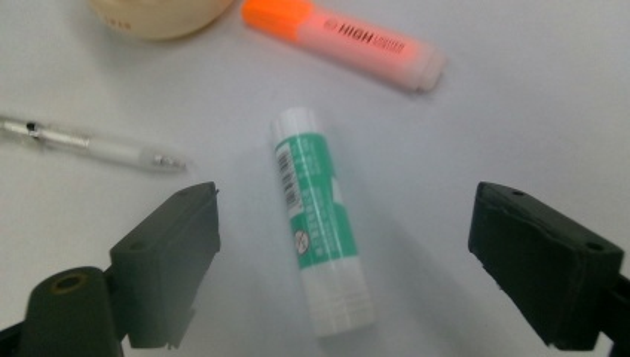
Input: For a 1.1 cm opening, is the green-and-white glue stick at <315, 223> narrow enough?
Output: No.
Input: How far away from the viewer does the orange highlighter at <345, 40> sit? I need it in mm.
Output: Around 172 mm.
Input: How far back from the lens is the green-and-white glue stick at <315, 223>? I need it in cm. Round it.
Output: Around 13 cm.
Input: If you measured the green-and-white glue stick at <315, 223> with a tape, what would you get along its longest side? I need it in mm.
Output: Around 95 mm.
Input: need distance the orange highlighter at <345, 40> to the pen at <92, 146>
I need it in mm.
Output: Around 149 mm.
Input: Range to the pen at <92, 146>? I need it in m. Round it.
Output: Around 0.18 m.
